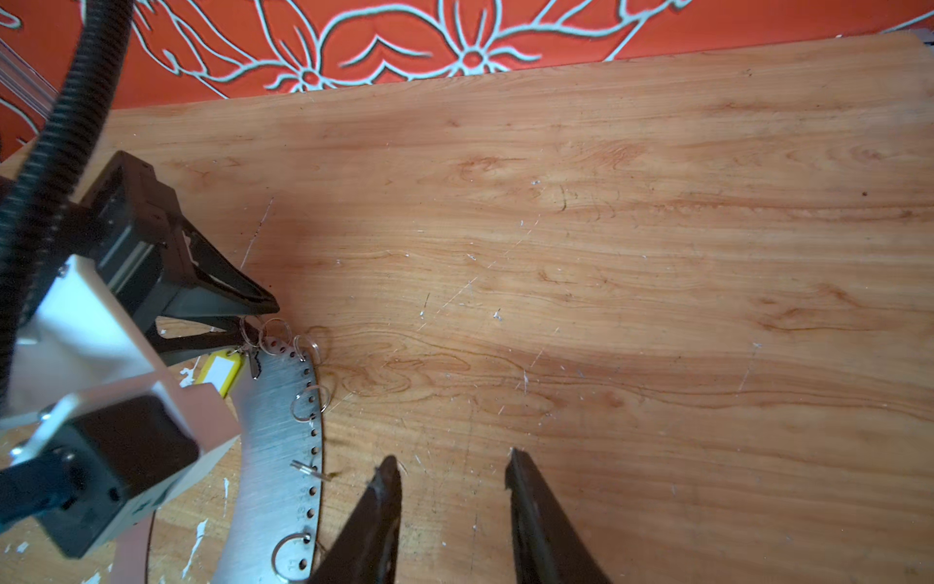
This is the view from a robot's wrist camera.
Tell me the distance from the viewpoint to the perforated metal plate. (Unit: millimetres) 170
